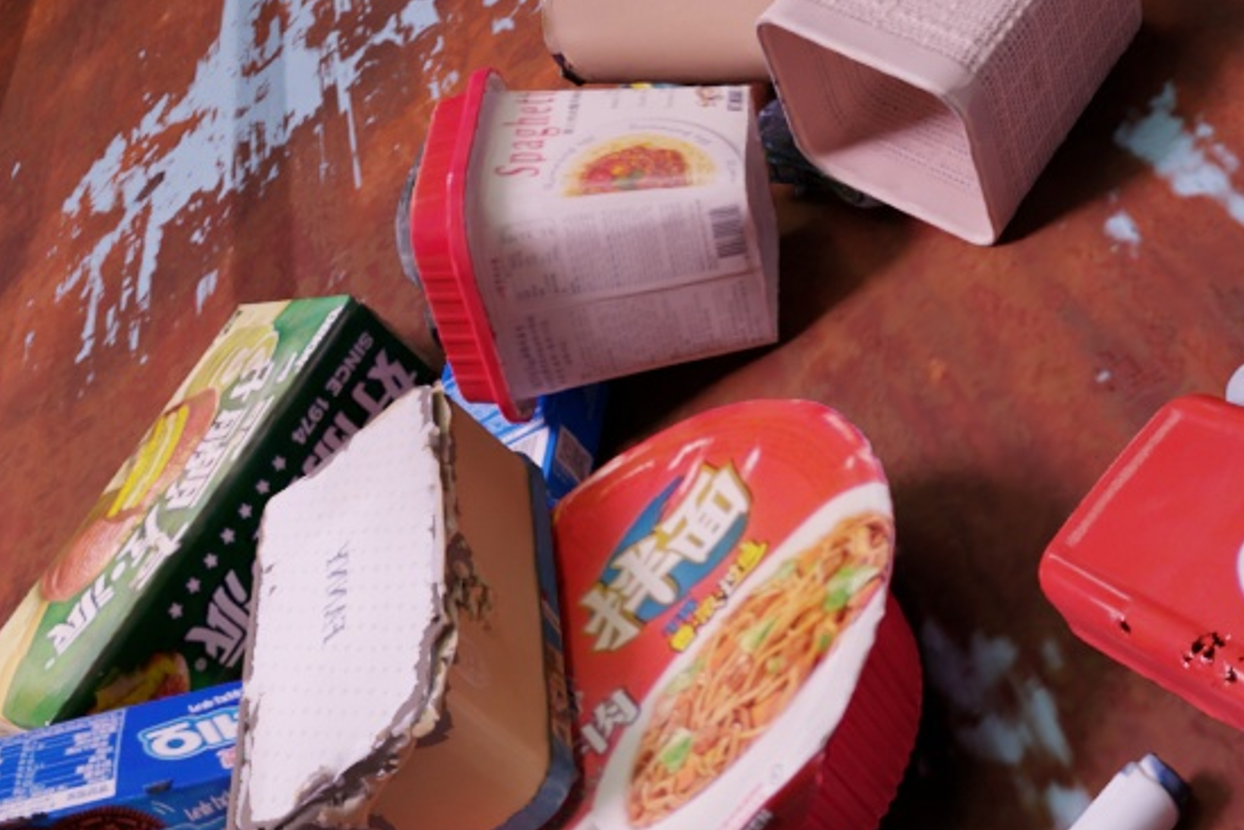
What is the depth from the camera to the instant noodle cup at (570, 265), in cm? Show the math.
Edges: (407, 237), (779, 237)
Physical size across the line of sight ~ 14.3 cm
Apparent size = 779 - 407 = 372 px
Focal length ~ 2080 px
Distance from the camera = focal length * physical size / apparent size = 2080 * 14.3 / 372 = 80.0 cm
